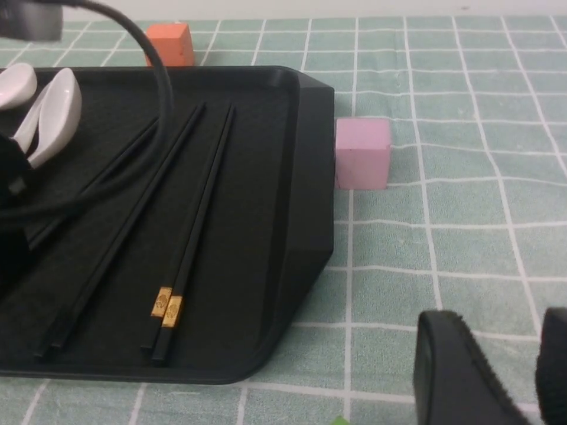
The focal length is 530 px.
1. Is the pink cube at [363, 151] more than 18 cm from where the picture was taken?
Yes
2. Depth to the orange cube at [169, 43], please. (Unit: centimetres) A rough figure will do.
49 cm
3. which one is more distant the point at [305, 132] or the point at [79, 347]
The point at [305, 132]
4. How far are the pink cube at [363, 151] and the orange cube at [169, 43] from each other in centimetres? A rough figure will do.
23 cm
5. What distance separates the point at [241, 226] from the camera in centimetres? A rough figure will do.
35 cm
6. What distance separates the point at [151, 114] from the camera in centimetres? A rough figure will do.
46 cm
